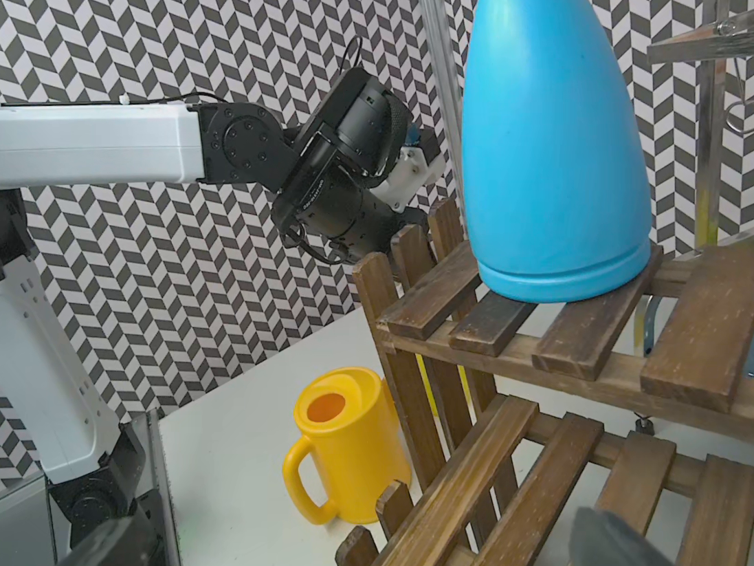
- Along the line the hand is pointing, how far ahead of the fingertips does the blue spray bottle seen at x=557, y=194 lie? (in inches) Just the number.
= 4.7
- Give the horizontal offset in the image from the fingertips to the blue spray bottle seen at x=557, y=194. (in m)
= 0.093 right
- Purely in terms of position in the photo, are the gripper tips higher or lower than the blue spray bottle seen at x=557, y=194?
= lower
